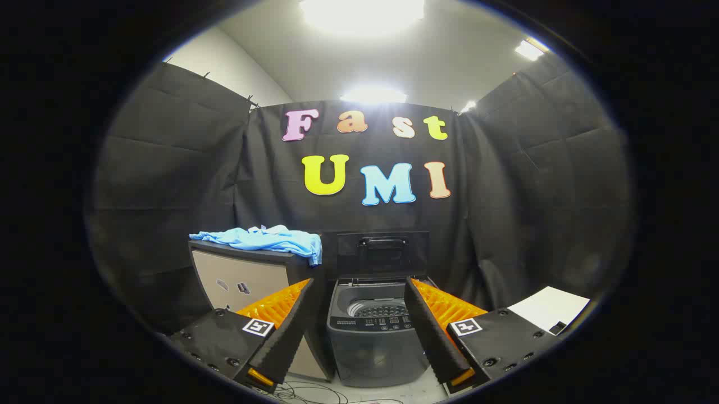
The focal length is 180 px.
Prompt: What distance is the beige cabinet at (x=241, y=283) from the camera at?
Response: 37.3 centimeters

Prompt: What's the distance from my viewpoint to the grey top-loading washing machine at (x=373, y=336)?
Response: 37.6 centimeters

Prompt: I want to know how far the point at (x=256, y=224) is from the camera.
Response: 105.6 centimeters

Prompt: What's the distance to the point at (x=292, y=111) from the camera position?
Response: 119.3 centimeters

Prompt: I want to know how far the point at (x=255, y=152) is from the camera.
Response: 107.0 centimeters

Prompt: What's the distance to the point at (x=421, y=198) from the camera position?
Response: 118.4 centimeters

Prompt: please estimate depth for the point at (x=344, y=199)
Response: 120.3 centimeters

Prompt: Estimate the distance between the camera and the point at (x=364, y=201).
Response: 119.5 centimeters

